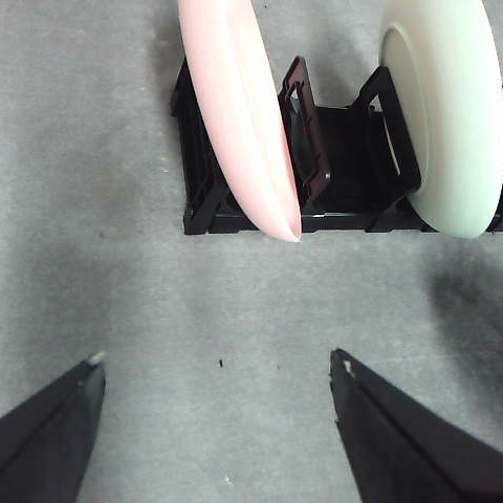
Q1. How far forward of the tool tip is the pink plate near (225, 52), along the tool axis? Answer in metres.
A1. Measured along the approach axis, the fingertips are short of the pink plate near (225, 52) by 0.137 metres.

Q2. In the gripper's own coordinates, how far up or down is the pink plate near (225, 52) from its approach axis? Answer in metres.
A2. In the gripper frame, the vertical correction needed to align with the pink plate near (225, 52) is 0.080 metres up.

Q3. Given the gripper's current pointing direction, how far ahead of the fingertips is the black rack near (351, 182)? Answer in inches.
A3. In the pointing direction, the distance still to close between the jaws and the black rack near (351, 182) is 11.6 inches.

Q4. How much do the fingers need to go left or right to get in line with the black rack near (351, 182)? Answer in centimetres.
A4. The sideways correction needed to align the end effector with the black rack near (351, 182) is 11.2 centimetres to the right.

